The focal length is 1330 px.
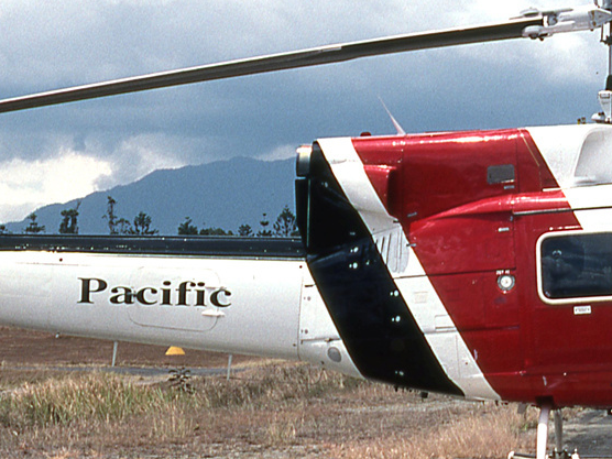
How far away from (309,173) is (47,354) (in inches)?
1778

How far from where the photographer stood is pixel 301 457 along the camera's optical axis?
656 inches

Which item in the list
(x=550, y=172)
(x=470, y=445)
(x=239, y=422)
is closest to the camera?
(x=550, y=172)

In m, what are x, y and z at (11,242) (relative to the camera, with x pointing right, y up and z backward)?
(-3.45, -0.16, -15.72)

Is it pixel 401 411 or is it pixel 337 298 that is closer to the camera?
pixel 337 298

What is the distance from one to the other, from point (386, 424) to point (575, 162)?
8.70 meters

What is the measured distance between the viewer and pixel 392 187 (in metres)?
13.7

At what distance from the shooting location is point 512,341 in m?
13.4

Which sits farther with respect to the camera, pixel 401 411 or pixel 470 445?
pixel 401 411

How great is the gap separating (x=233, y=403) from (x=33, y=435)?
6985 mm

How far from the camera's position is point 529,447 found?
55.8ft

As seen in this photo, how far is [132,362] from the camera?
53.8m

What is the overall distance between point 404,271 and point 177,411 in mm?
11417

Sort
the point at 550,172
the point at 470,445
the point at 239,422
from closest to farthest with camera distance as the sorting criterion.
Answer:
the point at 550,172, the point at 470,445, the point at 239,422

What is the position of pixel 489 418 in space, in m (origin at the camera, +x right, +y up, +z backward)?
(2.89, -2.99, -20.89)

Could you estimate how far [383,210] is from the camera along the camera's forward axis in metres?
13.8

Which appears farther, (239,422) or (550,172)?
(239,422)

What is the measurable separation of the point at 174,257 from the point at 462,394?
3.64 m

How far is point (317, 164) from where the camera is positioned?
1394 cm

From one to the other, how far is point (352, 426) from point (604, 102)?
8659 millimetres

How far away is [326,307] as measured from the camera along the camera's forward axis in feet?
46.8

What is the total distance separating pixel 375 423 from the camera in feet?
70.4

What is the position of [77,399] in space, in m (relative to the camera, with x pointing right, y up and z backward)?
(-4.45, -3.31, -26.01)
